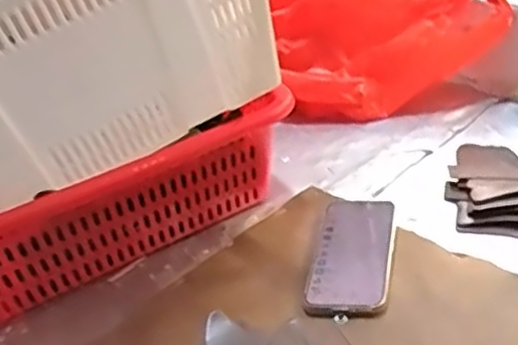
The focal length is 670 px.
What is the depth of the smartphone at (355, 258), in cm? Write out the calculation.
Edge pixels: (349, 200), (349, 317)
Real span across the view ≈ 11.2 cm
Apparent span = 317 − 200 = 117 px
Depth = focal length × real span / apparent span = 670 × 11.2 / 117 = 64.1 cm
